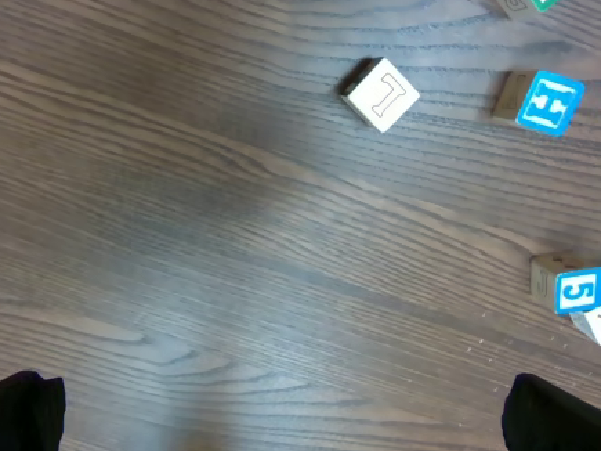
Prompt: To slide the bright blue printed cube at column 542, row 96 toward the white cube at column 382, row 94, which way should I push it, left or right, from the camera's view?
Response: Left.

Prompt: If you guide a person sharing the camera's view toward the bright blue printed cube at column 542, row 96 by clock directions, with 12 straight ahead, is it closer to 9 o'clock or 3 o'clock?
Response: 3 o'clock.

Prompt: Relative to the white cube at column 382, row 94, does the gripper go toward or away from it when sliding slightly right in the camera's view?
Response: Toward.

